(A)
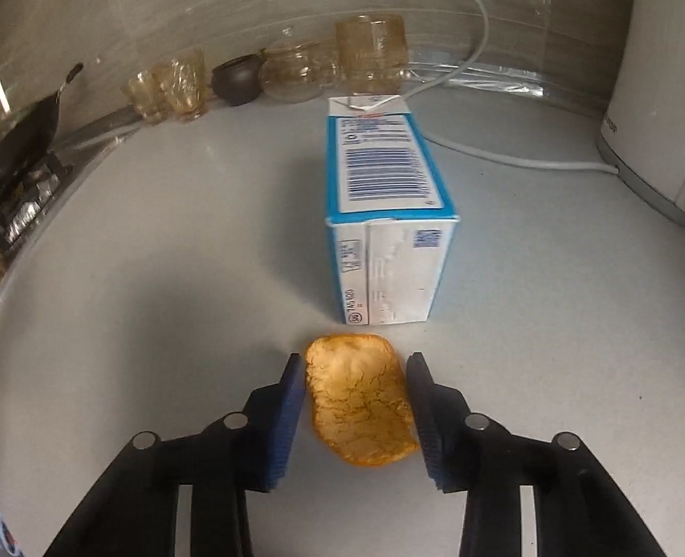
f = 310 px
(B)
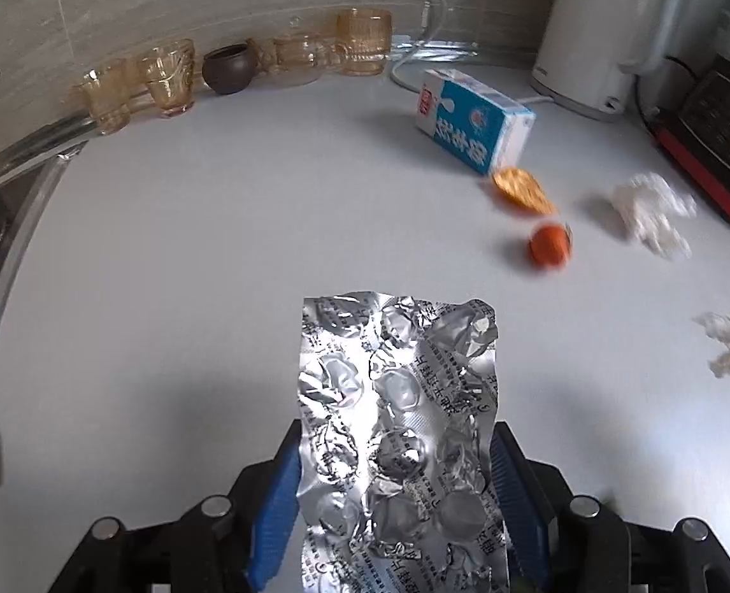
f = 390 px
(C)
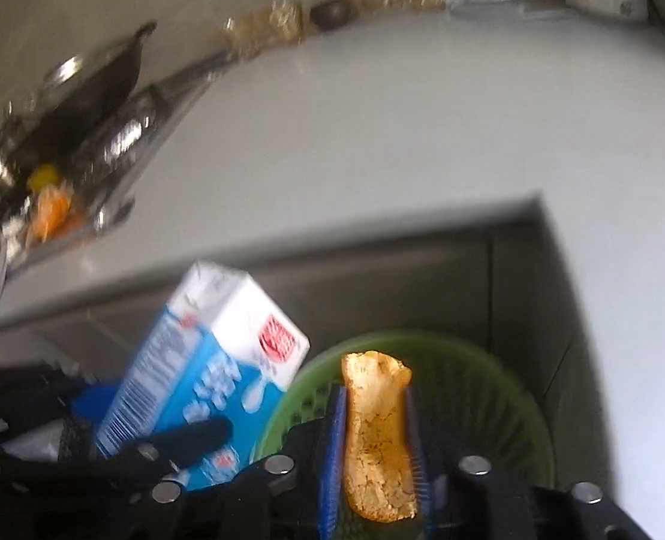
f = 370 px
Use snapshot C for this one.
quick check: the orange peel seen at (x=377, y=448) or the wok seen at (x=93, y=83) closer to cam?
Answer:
The orange peel.
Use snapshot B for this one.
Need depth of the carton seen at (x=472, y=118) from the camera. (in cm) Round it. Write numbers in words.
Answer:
Thirty centimetres.
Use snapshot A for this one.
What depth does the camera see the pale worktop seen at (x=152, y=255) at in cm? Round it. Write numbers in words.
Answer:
Twenty centimetres.
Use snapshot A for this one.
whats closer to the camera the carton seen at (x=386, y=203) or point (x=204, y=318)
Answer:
The carton seen at (x=386, y=203).
